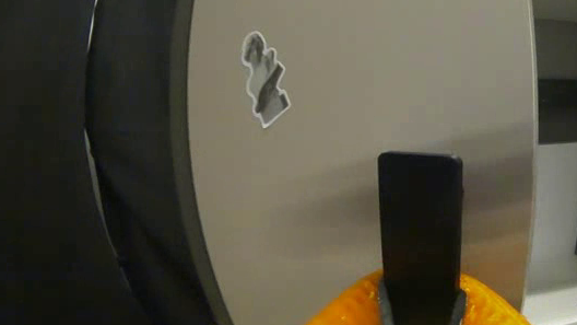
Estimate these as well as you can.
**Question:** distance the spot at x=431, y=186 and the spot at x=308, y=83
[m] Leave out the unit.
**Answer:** 0.10

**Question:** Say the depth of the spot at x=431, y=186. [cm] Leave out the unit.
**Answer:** 12

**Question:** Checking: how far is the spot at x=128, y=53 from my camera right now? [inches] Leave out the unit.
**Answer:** 28

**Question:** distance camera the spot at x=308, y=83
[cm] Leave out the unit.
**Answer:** 19

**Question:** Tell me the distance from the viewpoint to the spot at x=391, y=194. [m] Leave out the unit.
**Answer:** 0.13

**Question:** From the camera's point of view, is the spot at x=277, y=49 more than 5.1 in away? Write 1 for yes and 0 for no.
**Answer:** 1

